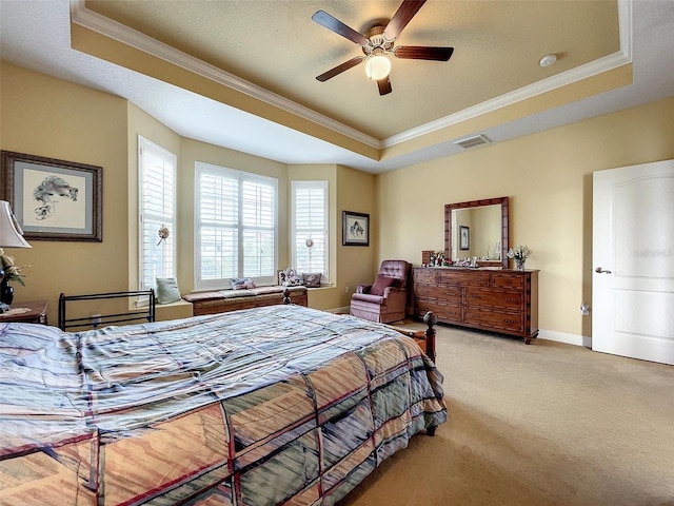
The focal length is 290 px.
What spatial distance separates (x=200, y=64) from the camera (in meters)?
2.96

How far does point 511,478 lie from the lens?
157 centimetres

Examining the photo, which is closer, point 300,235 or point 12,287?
point 12,287

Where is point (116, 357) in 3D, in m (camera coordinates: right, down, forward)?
(-1.12, 0.53, 1.47)

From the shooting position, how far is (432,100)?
3.68 metres

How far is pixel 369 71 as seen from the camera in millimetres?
2557

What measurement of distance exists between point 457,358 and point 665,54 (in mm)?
3299

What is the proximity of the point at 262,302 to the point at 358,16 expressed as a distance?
3.57m

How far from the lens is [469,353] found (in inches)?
134

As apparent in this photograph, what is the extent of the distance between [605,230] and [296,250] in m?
4.42

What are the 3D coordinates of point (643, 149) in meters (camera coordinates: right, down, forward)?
(3.51, -1.18, 3.30)

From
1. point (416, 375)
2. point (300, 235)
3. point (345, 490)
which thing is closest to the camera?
point (345, 490)

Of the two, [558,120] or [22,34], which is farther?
[558,120]

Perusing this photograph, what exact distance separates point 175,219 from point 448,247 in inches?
169

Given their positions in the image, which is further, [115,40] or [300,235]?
[300,235]

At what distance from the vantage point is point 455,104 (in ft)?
12.4

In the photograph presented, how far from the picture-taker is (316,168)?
5.41 meters

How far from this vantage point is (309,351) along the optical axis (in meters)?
1.55

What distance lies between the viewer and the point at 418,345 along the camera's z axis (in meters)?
2.12

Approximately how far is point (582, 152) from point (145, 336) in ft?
16.6

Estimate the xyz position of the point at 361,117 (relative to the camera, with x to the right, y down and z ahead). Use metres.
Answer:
(0.36, -1.95, 4.16)

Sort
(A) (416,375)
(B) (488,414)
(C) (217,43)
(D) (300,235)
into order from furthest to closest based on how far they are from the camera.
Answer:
(D) (300,235)
(C) (217,43)
(B) (488,414)
(A) (416,375)

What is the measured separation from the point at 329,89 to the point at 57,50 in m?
2.45
